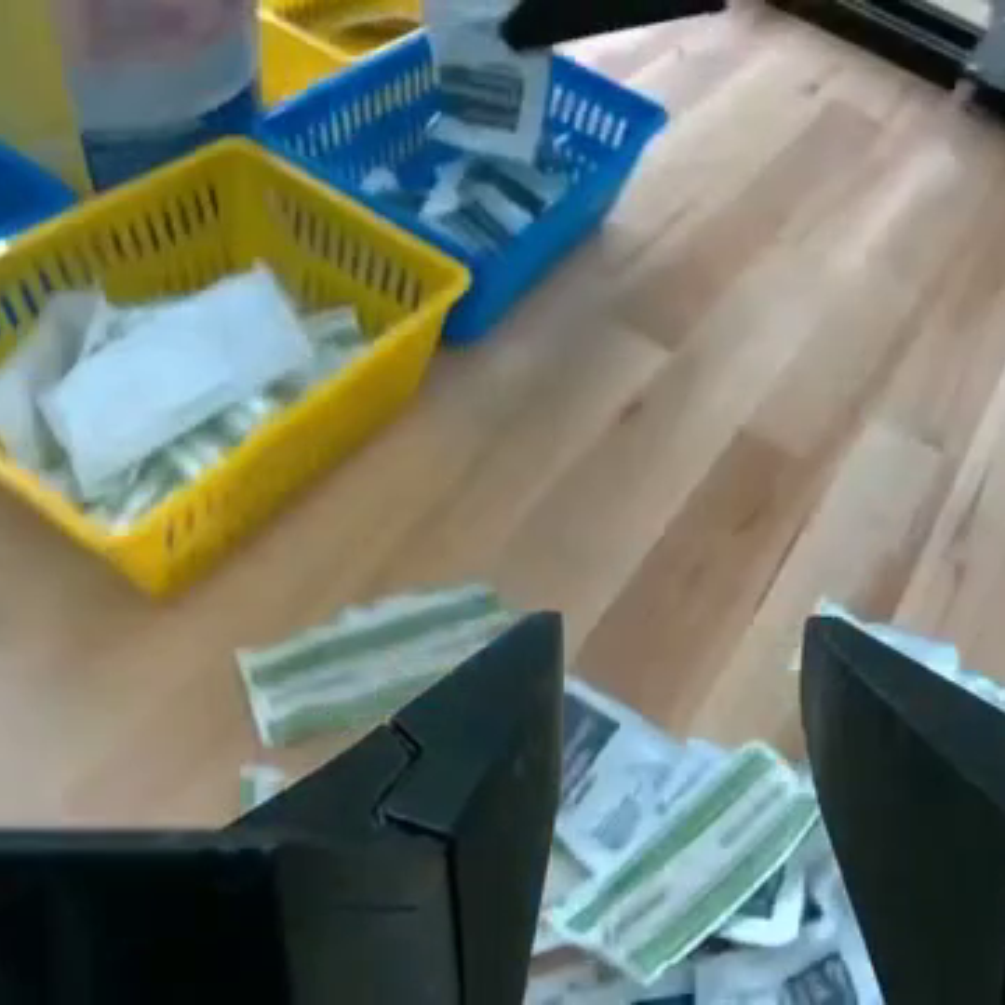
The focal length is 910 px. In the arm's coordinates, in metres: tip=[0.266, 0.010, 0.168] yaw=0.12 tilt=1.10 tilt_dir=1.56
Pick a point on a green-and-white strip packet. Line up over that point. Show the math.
Green-and-white strip packet: at (649, 908)
Spot straight below the gripper: below the image
Offset right in the image ≈ 0.043 m
Offset up in the image ≈ 0.024 m
Image right, in the arm's axes = (cos(yaw), sin(yaw)) = (cos(0.12), sin(0.12)) = (0.993, 0.120)
Image up, in the arm's axes = (-sin(yaw), cos(yaw)) = (-0.120, 0.993)
Move = offset right × image right + offset up × image up = 0.043 × (0.993, 0.120) + 0.024 × (-0.120, 0.993) = (0.040, 0.029) m
Goal = tip + move = (0.266, 0.010) + (0.040, 0.029) = (0.306, 0.039) m
Length of the move = √(0.040² + 0.029²) = 0.049 m
Lined up to begin with (within 0.02 m)? 0.049 ≥ 0.02, so no
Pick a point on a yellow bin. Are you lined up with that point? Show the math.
Yellow bin: at (227, 210)
Spot straight below the gripper: below the image
Offset right in the image ≈ -0.127 m
Offset up in the image ≈ 0.253 m
Image right, in the arm's axes = (cos(yaw), sin(yaw)) = (cos(0.12), sin(0.12)) = (0.993, 0.120)
Image up, in the arm's axes = (-sin(yaw), cos(yaw)) = (-0.120, 0.993)
Move = offset right × image right + offset up × image up = -0.127 × (0.993, 0.120) + 0.253 × (-0.120, 0.993) = (-0.156, 0.236) m
Goal = tip + move = (0.266, 0.010) + (-0.156, 0.236) = (0.110, 0.246) m
Length of the move = √((-0.156)² + 0.236²) = 0.283 m
Lined up (within 0.02 m)? 0.283 ≥ 0.02, so no
